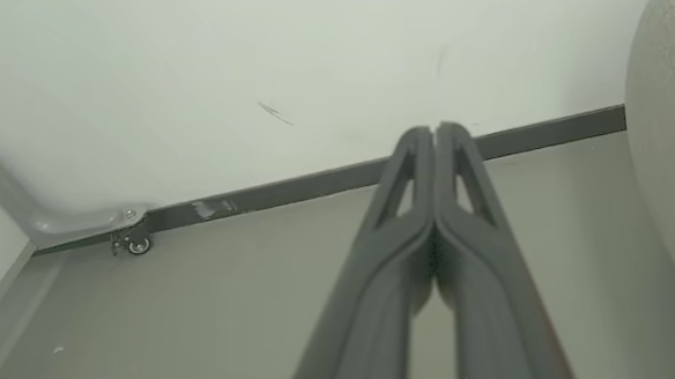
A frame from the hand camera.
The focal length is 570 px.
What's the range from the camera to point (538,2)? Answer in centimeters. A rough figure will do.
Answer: About 73 cm
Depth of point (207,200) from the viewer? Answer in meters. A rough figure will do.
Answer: About 1.07 m
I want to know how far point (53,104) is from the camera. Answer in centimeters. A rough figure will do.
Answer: About 98 cm
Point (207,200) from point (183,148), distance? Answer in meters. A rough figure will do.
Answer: About 0.12 m
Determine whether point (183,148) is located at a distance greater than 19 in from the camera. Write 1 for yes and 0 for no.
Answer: 1
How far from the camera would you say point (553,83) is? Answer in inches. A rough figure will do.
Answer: About 32 in
